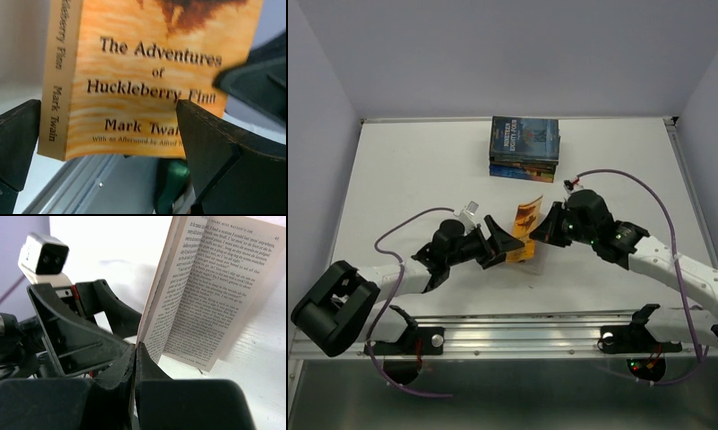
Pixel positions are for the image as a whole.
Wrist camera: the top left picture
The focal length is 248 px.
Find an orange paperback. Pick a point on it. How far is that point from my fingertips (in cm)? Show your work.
Where the fingertips would meet: pixel (108, 103), depth ≈ 14.9 cm
Orange paperback: pixel (148, 67), depth ≈ 14.2 cm
Forward = object depth − fingertip depth = 14.2 − 14.9 = -0.7 cm
Right of the fingertips ≈ 2.3 cm
Down from the fingertips ≈ -2.2 cm
Distance = √(forward² + right² + down²) = √((-0.7)² + 2.3² + (-2.2)²) = 3.3 cm
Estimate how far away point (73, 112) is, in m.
0.14
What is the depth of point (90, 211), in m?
0.37
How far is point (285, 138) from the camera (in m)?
0.46
